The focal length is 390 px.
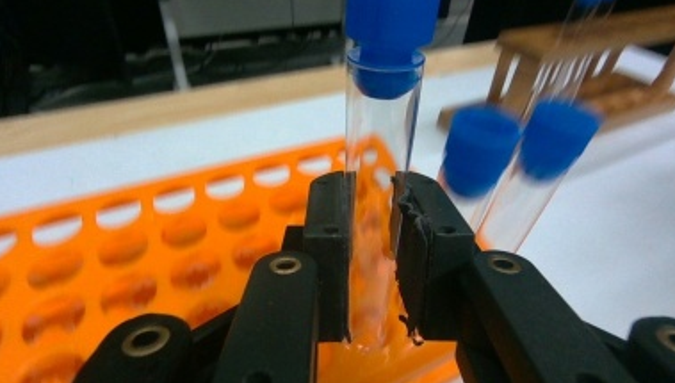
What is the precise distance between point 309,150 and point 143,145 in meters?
0.15

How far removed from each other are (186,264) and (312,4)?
1.73m

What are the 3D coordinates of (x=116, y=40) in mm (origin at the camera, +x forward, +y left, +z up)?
(1331, 767, 526)

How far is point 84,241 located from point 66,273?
0.01m

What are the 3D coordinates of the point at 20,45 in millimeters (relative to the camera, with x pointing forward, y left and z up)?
(1539, 1277, 588)

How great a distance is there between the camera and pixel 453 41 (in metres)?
2.36

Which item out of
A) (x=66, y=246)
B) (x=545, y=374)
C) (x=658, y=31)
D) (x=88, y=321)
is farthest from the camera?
(x=658, y=31)

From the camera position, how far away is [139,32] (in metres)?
1.82

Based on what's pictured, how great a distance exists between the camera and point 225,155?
10.90 inches

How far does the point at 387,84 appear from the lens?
0.195 feet

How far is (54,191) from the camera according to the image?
0.783 feet

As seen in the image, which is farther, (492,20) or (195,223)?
(492,20)

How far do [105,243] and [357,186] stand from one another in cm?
12.2

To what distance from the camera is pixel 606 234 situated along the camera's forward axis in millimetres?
235

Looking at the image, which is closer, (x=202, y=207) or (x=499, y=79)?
(x=202, y=207)

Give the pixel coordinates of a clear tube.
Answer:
(376, 157)

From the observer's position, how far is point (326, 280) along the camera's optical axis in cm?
8.0

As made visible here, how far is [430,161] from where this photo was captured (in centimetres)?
28.4
